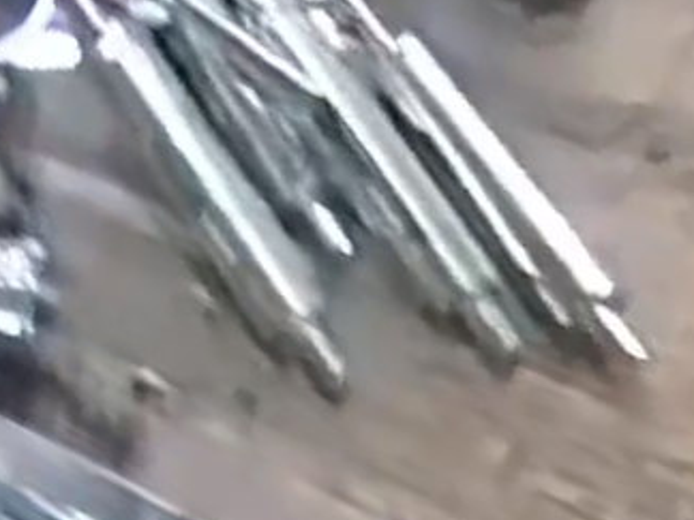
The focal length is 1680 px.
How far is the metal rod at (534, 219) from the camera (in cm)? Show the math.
Edge pixels: (394, 43), (638, 365)
Actual span ≈ 9.5 cm
Apparent span = sqrt((638 - 394)^2 + (365 - 43)^2) = 404 px
Depth = focal length * actual span / apparent span = 1680 * 9.5 / 404 = 39.5 cm
